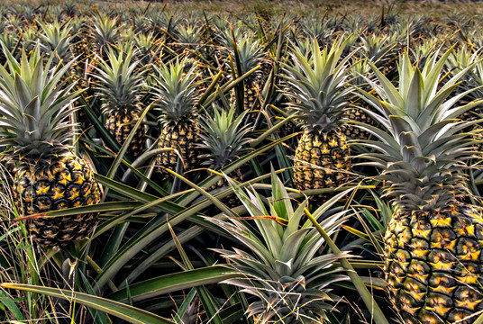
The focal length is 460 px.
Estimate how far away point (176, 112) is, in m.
1.063
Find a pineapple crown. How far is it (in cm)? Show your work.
Location: (319, 85)
Endpoints: (316, 40), (317, 130)
Size in the image = √((317 - 316)² + (130 - 40)²) = 90 px
True size ≈ 18.6 cm
Distance = focal length · true size / size in the image = 460 · 18.6 / 90 = 95.1 cm
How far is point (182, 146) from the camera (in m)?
1.075
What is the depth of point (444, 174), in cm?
68.0
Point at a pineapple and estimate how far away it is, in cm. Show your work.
Location: (319, 115)
Endpoints: (315, 40), (321, 196)
Size in the image = √((321 - 315)² + (196 - 40)²) = 156 px
True size ≈ 33.3 cm
Distance = focal length · true size / size in the image = 460 · 33.3 / 156 = 98.2 cm
